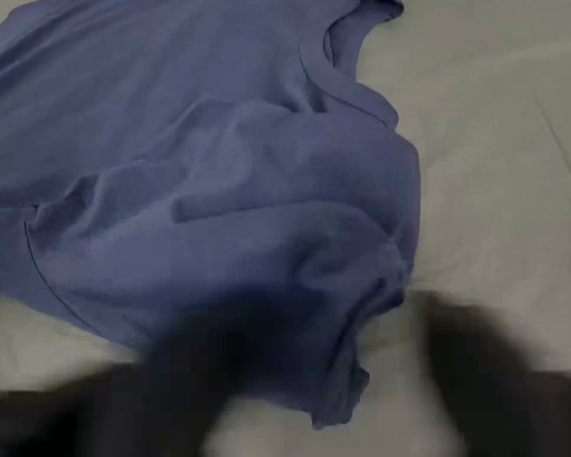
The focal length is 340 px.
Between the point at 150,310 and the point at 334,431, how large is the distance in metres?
0.09

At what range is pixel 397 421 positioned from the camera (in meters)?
0.12

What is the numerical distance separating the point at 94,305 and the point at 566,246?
0.23 metres

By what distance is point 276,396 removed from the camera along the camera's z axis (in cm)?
11.1

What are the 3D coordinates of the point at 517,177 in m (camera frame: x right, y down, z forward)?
(0.133, -0.023, 0.162)

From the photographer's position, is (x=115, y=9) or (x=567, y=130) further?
(x=115, y=9)

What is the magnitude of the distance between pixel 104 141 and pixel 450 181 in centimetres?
20.2

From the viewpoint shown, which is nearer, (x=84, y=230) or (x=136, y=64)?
(x=84, y=230)

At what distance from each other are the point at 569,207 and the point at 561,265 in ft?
0.13

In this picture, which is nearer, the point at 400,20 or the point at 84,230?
the point at 84,230

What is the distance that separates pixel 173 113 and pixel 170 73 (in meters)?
0.04

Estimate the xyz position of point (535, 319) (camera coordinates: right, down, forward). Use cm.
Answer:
(11.3, 5.0, 12.8)

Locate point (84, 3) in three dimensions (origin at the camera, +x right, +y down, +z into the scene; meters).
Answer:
(-0.249, -0.236, 0.290)

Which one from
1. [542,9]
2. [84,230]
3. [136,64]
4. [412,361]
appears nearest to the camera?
[412,361]

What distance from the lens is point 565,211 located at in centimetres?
14.7

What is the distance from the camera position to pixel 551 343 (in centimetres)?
12.1

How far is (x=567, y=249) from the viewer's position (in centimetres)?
13.8

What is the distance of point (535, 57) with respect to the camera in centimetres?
20.7

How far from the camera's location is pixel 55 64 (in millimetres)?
235

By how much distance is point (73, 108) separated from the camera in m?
0.20

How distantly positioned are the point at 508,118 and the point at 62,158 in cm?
29.1

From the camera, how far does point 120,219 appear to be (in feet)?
0.50

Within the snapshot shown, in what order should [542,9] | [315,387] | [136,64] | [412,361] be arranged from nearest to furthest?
[315,387] < [412,361] < [136,64] < [542,9]
